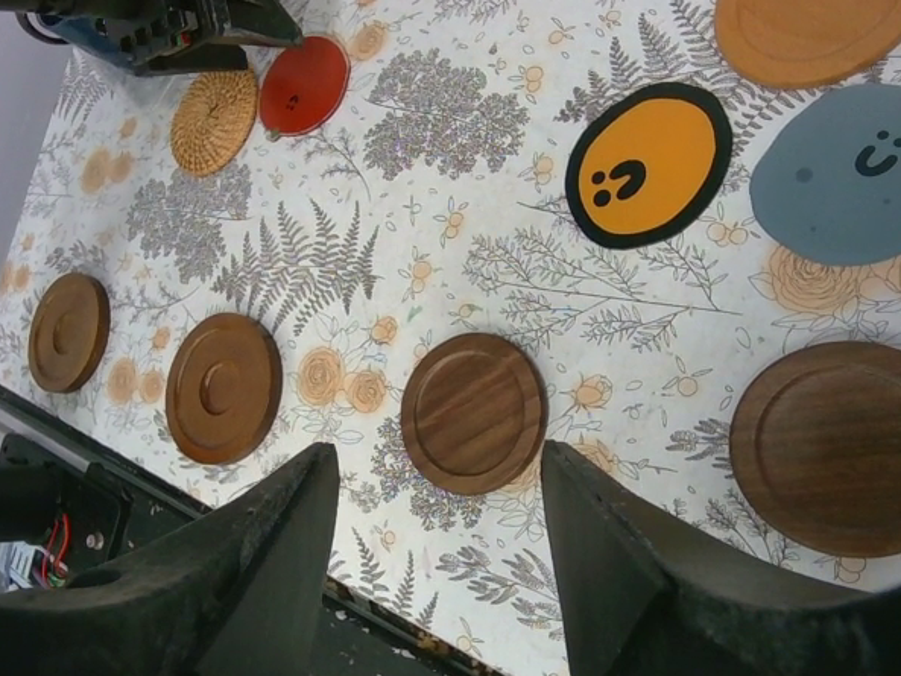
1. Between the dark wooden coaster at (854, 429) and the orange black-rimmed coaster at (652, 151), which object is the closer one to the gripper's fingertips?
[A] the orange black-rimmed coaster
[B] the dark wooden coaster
B
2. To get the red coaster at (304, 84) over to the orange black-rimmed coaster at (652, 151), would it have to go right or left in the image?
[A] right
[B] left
A
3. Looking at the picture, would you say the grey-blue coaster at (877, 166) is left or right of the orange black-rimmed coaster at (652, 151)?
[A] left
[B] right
B
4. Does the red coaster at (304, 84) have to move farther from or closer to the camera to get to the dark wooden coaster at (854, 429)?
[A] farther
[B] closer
B
